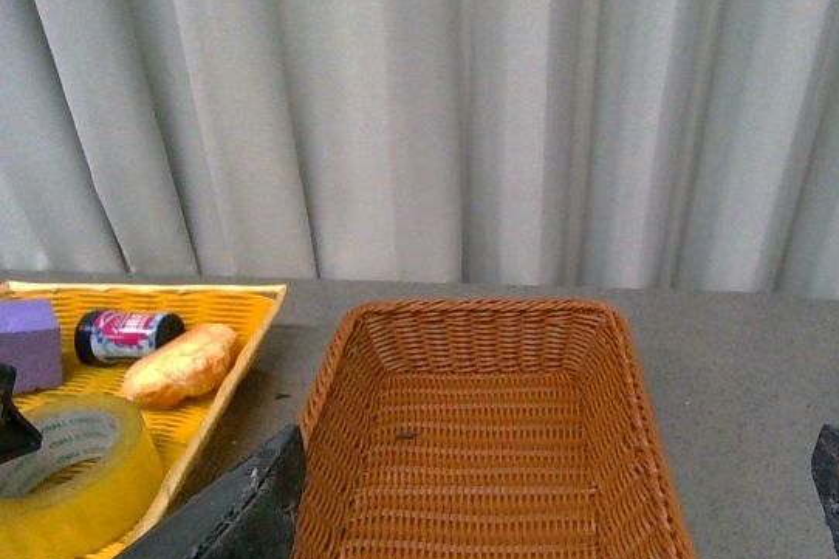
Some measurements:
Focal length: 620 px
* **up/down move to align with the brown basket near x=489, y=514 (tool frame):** 0.260 m down.
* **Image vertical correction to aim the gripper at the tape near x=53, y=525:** Down.
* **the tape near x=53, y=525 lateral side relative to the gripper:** Left.
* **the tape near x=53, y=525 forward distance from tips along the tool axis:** 0.173 m.
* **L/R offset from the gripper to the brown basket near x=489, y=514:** 0.013 m left.
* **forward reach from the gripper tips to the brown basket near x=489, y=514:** 0.210 m.
